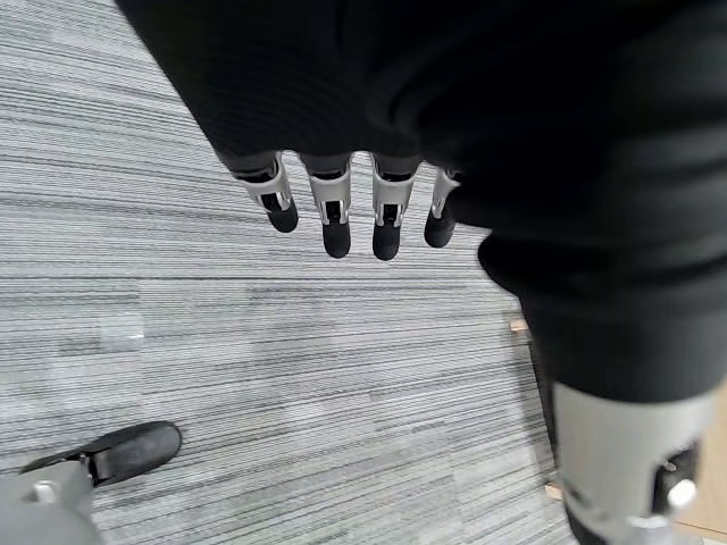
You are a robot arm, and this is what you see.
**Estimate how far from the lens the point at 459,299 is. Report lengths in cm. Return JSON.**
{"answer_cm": 78.2}

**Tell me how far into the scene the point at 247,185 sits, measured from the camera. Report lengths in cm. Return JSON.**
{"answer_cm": 13.1}

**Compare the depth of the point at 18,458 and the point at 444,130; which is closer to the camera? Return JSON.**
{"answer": "point at 444,130"}

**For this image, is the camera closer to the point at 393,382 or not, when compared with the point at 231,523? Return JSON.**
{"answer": false}

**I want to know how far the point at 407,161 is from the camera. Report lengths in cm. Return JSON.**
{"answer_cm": 12.1}

